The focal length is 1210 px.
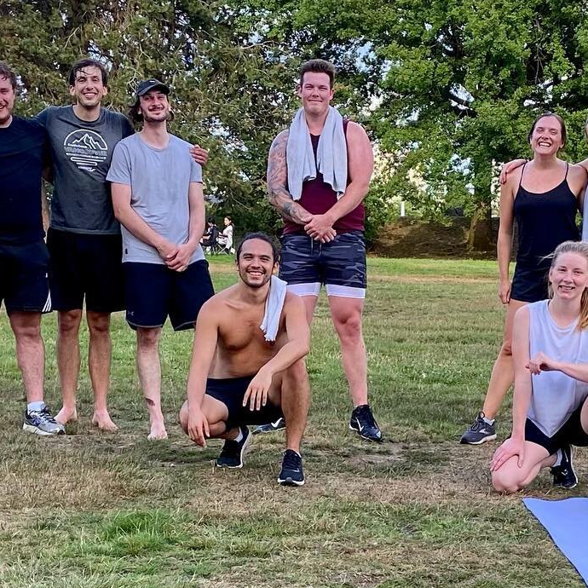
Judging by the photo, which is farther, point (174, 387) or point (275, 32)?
point (275, 32)

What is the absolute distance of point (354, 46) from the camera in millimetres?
35775

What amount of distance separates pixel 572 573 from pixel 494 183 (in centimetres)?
2865

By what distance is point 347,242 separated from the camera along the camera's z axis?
701cm

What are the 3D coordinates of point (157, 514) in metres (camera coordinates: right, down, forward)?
(-0.58, 0.93, 5.10)

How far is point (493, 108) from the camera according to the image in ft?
101

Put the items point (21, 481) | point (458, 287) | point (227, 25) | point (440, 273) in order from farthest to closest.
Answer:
point (227, 25), point (440, 273), point (458, 287), point (21, 481)

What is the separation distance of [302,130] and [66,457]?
227cm

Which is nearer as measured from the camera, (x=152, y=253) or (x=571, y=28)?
(x=152, y=253)

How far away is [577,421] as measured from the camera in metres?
5.95

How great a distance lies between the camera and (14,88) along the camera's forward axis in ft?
23.6

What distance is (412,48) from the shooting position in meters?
33.0

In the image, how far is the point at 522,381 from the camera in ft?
19.4

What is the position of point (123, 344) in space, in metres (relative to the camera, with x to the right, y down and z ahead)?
(-1.66, 0.50, 11.96)

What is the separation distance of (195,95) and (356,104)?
509 centimetres

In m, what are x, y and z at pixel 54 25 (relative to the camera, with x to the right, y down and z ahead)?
(-7.10, -7.96, 37.25)

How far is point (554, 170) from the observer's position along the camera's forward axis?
6979 mm

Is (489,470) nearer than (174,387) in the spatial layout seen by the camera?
Yes

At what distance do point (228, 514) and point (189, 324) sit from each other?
79.8 inches

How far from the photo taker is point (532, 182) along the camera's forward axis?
277 inches

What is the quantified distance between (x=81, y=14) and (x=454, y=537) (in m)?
35.4

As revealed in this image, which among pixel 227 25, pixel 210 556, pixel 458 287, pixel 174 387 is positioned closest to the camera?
pixel 210 556

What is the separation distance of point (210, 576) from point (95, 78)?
3526mm
